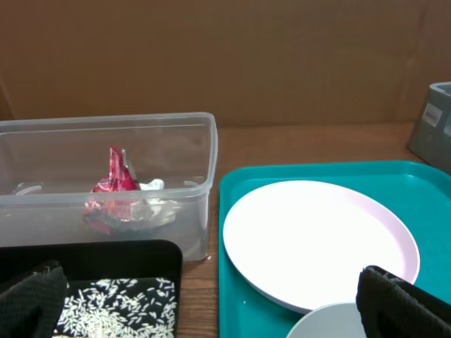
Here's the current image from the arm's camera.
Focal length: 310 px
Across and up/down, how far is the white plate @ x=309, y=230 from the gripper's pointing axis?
10.7 centimeters right, 13.7 centimeters down
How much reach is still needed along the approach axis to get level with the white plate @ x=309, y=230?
20.4 centimeters
